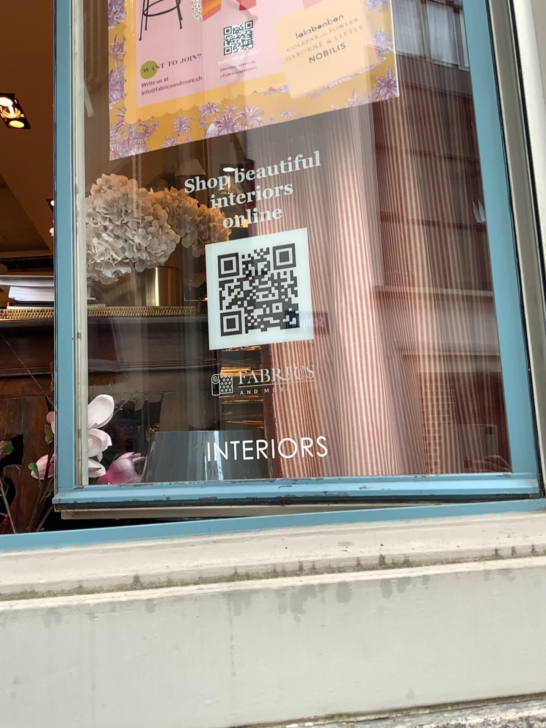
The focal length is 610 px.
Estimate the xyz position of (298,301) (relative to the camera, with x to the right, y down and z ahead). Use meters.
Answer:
(0.05, -0.10, 1.10)

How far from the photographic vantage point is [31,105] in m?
3.57

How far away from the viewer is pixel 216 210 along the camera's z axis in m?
1.22

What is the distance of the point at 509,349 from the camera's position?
36.8 inches

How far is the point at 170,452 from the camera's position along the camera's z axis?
1193 mm

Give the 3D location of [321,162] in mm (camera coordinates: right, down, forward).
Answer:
(103, -402, 1255)

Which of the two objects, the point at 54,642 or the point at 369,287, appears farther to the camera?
the point at 369,287

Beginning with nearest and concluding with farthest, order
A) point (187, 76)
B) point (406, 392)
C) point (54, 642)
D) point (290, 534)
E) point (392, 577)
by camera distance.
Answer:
point (54, 642) → point (392, 577) → point (290, 534) → point (406, 392) → point (187, 76)

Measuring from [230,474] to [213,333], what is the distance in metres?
0.28

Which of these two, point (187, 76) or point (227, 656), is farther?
point (187, 76)

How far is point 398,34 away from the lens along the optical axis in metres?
1.28

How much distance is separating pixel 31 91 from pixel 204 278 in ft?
9.85

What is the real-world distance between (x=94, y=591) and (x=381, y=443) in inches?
25.2

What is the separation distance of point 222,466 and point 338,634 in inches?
21.9

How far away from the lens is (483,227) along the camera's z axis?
1296 millimetres

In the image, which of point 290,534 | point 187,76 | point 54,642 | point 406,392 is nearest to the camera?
point 54,642

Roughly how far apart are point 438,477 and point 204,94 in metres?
0.86

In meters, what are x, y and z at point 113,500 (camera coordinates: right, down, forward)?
(-0.30, 0.27, 1.14)

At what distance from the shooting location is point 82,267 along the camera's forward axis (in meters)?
1.28

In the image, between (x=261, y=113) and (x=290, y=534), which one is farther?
(x=261, y=113)

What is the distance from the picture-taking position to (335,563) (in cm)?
70

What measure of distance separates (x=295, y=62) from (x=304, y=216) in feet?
0.95

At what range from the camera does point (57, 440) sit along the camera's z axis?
47.0 inches
